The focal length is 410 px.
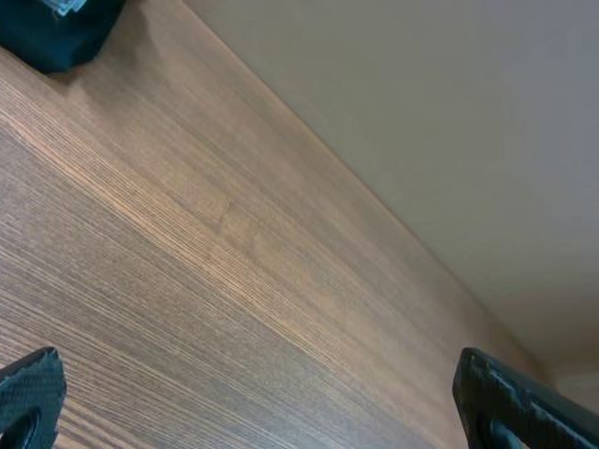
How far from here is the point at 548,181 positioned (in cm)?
64.8

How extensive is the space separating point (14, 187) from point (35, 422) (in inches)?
7.55

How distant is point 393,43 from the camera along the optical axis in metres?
0.546

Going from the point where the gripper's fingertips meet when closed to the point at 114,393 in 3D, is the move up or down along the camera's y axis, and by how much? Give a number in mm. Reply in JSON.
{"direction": "down", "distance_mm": 57}

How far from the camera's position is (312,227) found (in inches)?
18.74

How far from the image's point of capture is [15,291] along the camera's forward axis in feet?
0.640

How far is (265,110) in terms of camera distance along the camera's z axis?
542mm

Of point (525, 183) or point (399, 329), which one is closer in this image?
point (399, 329)

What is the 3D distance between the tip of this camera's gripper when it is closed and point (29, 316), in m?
0.164

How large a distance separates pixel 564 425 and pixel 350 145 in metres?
0.605

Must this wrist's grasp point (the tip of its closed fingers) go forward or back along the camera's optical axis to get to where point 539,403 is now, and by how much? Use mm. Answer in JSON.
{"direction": "back", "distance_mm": 23}

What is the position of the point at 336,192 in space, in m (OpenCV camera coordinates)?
(0.051, -0.045, 0.581)

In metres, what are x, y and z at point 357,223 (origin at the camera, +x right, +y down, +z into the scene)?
(0.080, -0.001, 0.581)

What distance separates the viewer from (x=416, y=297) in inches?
23.94

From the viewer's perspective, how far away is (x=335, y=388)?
1.172 feet

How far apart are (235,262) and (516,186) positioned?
0.513 m

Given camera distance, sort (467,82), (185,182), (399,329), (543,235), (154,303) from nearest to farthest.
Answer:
(154,303), (185,182), (399,329), (467,82), (543,235)

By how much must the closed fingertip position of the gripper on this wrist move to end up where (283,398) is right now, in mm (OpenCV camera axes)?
(-2, 97, 209)

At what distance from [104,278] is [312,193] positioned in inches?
12.69

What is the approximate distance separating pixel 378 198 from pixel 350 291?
0.281 m

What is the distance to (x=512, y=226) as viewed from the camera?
2.332 ft

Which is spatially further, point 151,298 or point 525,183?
point 525,183

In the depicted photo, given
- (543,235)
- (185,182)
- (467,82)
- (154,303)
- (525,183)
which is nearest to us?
(154,303)

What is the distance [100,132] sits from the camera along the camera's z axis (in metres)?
0.295

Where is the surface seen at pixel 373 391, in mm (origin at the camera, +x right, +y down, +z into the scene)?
(72, 163, 402)

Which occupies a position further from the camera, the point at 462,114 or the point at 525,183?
the point at 525,183

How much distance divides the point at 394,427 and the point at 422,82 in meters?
0.436
